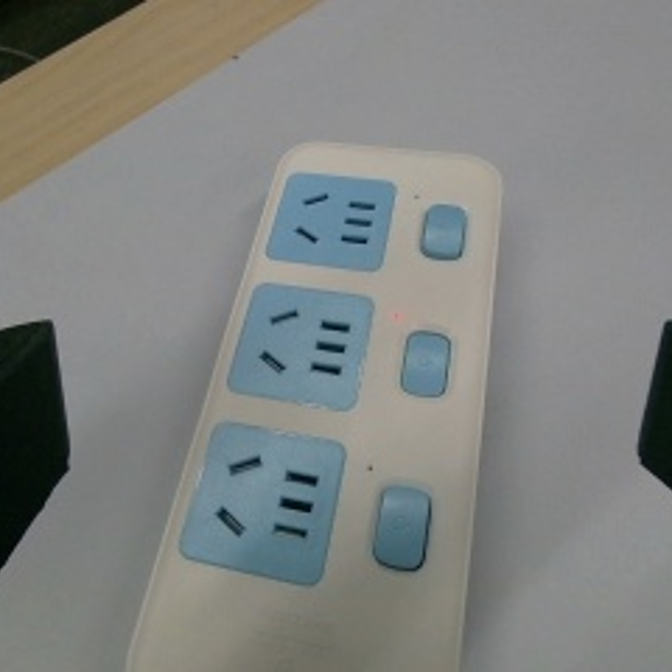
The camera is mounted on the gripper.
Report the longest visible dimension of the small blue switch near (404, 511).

1.7 cm end to end.

